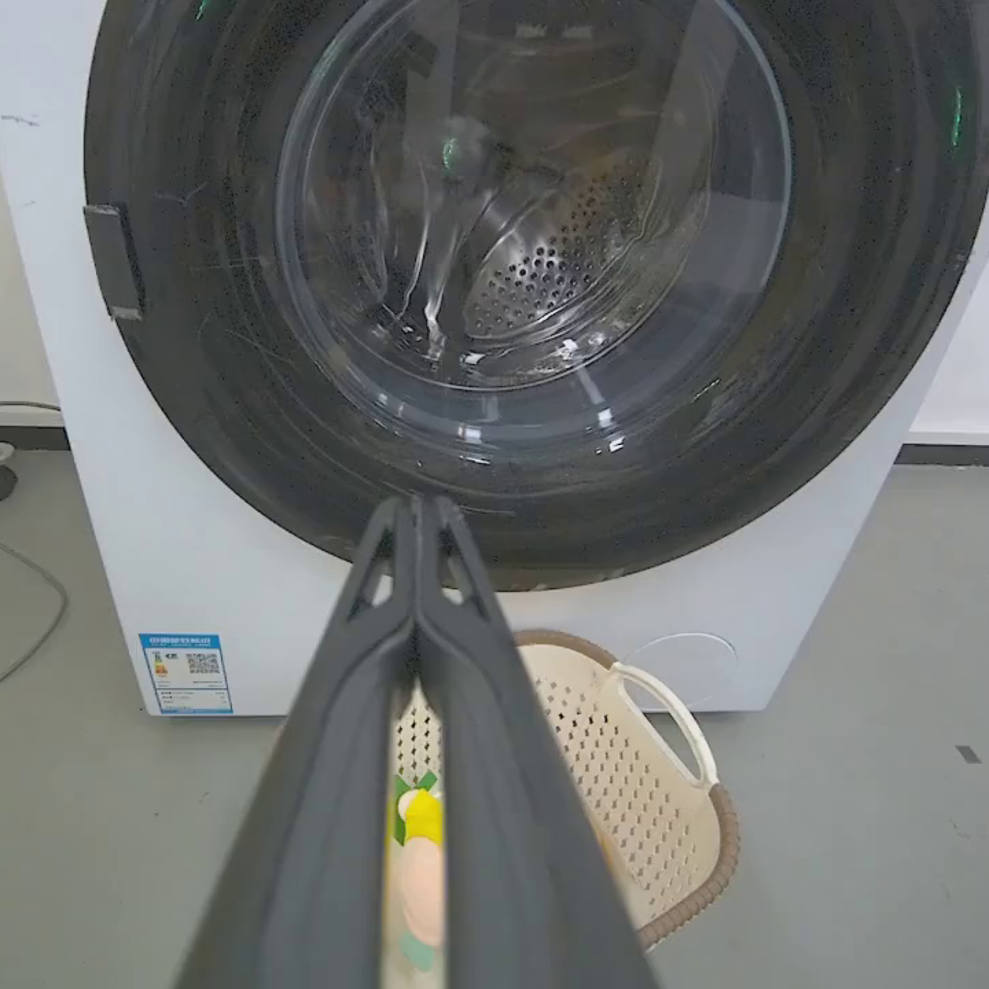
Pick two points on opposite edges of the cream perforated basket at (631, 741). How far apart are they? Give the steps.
Actual size ≈ 21.3 cm
Edge pixels: (590, 643), (702, 910)
Size in pixels = √((702 - 590)² + (910 - 643)²) = 290 px
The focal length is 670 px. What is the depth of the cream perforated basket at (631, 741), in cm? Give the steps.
Depth = focal length × actual size / size in pixels = 670 × 21.3 / 290 = 49.2 cm
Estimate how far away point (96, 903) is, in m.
0.535
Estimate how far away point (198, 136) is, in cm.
35.4
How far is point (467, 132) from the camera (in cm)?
41.0
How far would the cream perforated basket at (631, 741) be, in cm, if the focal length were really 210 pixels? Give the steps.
Depth = focal length × actual size / size in pixels = 210 × 21.3 / 290 = 15.4 cm
